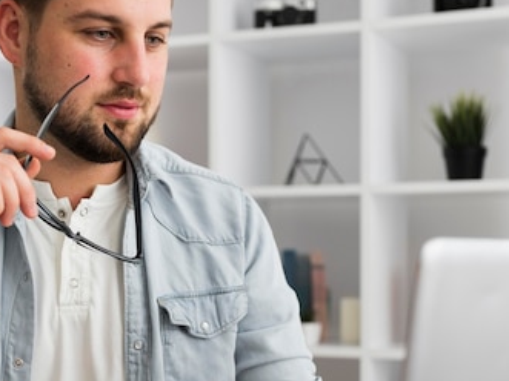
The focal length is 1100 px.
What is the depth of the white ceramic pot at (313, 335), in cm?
293.2
